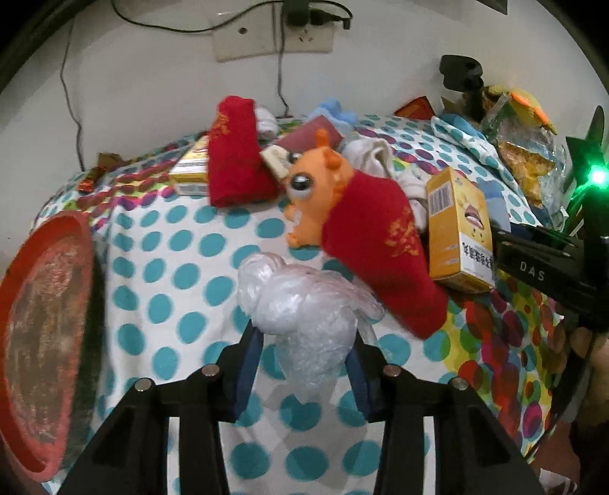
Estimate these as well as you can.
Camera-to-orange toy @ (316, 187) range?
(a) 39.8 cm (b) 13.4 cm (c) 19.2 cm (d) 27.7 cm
b
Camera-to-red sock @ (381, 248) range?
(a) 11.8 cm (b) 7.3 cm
a
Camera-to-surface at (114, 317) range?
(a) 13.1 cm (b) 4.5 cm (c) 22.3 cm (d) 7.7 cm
a
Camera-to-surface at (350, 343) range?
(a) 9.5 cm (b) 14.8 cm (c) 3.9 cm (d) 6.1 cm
a
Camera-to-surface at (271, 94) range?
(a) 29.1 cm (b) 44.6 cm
a
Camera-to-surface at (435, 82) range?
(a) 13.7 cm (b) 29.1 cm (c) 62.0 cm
b
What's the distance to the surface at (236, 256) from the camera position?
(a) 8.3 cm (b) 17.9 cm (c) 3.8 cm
b
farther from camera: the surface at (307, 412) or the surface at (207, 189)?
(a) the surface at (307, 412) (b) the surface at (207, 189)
b
